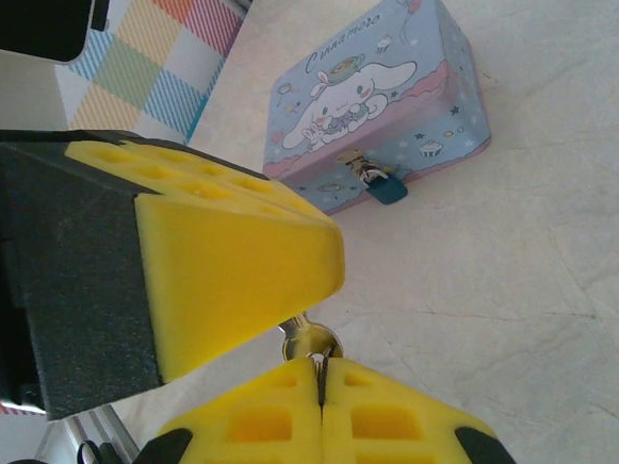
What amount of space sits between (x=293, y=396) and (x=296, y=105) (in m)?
0.326

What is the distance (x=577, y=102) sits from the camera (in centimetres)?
27.1

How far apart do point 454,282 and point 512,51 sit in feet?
0.620

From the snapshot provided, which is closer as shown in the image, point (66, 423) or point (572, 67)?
point (572, 67)

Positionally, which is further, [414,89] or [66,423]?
[66,423]

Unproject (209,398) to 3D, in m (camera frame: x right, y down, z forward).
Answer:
(-0.102, 0.170, 0.429)

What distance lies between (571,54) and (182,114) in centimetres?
63.8

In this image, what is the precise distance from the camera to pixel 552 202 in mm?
260

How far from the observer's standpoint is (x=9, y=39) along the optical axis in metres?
0.098

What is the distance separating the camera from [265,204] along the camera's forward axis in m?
0.088

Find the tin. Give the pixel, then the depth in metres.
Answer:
[373,85], 0.305 metres

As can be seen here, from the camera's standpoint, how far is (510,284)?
0.856ft

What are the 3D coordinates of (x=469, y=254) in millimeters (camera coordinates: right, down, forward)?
(110, 16, 288)

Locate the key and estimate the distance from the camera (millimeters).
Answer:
(310, 341), 98 millimeters

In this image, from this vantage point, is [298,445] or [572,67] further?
[572,67]

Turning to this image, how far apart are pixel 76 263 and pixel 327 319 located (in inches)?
11.46

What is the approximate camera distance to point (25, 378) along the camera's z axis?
100 mm

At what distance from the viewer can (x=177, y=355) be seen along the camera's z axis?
78 mm

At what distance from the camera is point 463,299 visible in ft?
0.915
